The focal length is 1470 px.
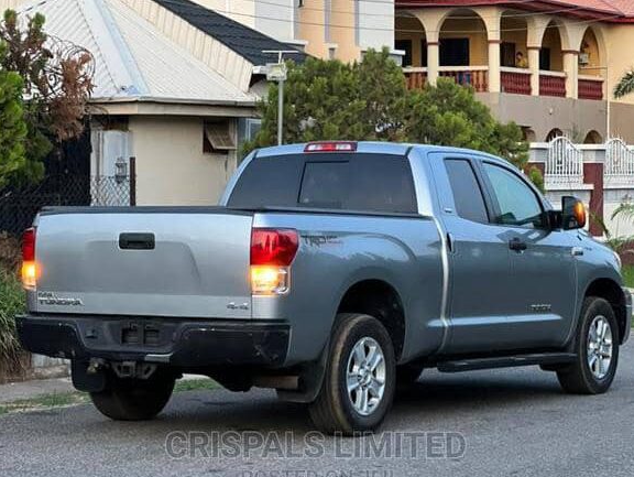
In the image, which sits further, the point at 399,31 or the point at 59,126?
the point at 399,31

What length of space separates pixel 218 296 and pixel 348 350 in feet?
3.20

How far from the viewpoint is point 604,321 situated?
12.3 metres

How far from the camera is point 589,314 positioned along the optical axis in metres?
12.0

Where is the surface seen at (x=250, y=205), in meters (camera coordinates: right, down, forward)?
(-0.51, -0.25, 11.28)

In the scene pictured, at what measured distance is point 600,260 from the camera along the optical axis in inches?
481

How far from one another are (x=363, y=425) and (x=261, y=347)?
1.13 meters

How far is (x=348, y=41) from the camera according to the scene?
104 feet

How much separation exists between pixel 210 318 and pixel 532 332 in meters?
3.26

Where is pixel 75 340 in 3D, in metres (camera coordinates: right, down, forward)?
(-1.55, 0.66, 9.46)

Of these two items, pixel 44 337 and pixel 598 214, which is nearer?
pixel 44 337

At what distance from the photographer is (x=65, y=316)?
9.59 metres

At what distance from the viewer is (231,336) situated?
8884 millimetres

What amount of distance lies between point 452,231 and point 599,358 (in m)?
2.33

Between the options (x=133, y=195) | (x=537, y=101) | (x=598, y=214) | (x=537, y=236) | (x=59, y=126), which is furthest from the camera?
(x=537, y=101)

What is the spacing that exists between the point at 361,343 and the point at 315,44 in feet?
72.9

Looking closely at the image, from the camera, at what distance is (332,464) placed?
878 centimetres

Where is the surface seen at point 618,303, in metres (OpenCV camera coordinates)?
(2.59, 0.56, 12.63)

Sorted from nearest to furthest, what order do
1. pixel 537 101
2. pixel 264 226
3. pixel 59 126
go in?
pixel 264 226, pixel 59 126, pixel 537 101

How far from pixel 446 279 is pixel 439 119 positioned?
29.1ft

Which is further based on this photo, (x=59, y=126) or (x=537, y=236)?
(x=59, y=126)

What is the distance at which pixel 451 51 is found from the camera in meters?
43.8

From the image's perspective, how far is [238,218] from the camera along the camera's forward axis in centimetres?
898
